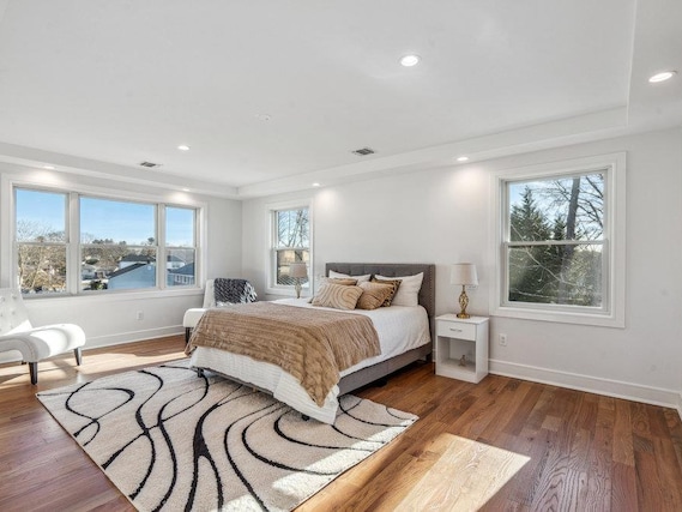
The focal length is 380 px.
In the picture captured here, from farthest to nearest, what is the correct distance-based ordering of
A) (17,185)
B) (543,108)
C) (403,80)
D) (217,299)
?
(217,299) > (17,185) > (543,108) > (403,80)

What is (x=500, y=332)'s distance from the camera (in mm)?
4065

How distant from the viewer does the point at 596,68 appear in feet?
8.20

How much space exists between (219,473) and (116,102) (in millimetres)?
2795

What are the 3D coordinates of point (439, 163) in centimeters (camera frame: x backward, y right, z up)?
(-433, 111, 105)

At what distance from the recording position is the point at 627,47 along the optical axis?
2.23 meters

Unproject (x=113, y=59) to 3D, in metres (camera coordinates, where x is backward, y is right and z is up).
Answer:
(-2.28, -1.41, 1.22)

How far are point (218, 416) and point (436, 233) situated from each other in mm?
3055

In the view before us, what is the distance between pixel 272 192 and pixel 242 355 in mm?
3372

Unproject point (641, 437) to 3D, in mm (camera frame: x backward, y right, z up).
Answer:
(-2700, 2077, -1254)

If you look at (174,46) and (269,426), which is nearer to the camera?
(174,46)

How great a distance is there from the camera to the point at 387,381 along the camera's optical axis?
378 cm

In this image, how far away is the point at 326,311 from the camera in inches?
149

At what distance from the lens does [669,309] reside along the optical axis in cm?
326

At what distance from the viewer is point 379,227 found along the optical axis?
16.4 ft

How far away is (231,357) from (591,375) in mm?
3299

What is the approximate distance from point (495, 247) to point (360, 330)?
183cm

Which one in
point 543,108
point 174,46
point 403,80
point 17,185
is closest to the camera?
point 174,46

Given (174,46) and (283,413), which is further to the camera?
(283,413)

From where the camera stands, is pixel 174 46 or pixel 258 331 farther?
pixel 258 331

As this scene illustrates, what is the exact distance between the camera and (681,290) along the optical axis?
319 centimetres

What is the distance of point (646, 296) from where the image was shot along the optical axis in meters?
3.35

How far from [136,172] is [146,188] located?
0.56 metres
